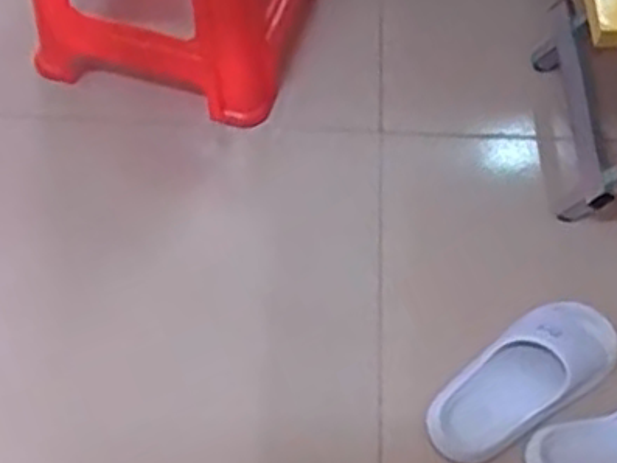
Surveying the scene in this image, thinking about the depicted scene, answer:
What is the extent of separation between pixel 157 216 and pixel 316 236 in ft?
0.655

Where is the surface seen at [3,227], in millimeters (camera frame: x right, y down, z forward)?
(-369, -5, 1129)

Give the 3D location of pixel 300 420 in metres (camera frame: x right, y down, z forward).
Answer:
(-0.008, 0.204, 0.999)

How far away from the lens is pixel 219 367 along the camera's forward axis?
104.7 cm

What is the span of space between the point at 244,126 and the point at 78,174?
0.212 m

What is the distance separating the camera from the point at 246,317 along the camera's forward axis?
1064 millimetres

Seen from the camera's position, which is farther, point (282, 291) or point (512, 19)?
point (512, 19)

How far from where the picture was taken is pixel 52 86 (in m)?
1.107

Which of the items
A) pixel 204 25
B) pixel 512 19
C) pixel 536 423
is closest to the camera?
pixel 536 423

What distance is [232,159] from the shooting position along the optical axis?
3.753 feet

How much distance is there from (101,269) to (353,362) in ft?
1.118

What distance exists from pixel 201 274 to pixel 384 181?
0.250m

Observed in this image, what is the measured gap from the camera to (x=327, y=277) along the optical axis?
107.3 centimetres

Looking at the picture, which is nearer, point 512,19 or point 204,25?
point 204,25

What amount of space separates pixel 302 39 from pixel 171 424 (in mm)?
539

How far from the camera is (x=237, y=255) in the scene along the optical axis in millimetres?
1097

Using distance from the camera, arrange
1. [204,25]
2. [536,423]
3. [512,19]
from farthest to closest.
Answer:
[512,19]
[204,25]
[536,423]

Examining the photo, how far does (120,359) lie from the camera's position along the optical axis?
3.573ft

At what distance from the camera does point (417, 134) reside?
1165mm

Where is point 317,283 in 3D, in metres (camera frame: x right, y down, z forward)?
(0.011, 0.060, 1.071)

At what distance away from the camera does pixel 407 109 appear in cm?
123.2

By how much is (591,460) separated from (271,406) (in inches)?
13.39

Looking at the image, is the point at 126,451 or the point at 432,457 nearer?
the point at 432,457
